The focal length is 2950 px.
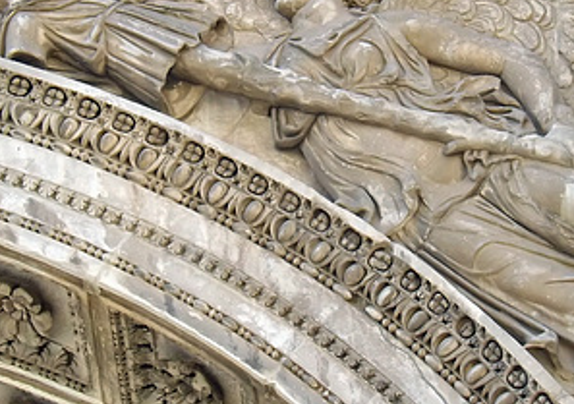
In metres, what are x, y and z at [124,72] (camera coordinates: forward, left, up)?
(12.58, 0.69, 0.55)

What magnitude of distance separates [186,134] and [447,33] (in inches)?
48.4

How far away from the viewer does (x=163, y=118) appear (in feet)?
40.7

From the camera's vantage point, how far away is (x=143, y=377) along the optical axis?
1259 cm

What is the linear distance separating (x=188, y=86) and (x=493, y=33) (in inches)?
52.7

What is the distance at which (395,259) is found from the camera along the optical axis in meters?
11.9

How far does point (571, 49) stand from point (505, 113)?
0.46 metres

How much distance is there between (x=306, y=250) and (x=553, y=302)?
1026 mm

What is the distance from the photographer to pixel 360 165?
1227 centimetres

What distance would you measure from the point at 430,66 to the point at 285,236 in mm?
1132

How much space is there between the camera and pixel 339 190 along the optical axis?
12227 millimetres

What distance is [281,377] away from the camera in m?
11.8

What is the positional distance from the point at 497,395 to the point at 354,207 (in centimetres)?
109

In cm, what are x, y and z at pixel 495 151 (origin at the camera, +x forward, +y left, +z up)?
(1222, -86, 21)

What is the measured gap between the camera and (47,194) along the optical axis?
12.3 m

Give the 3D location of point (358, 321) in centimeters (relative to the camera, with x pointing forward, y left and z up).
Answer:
(1183, -29, -48)

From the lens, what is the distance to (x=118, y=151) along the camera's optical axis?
40.5ft

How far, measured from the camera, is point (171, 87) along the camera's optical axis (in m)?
12.6
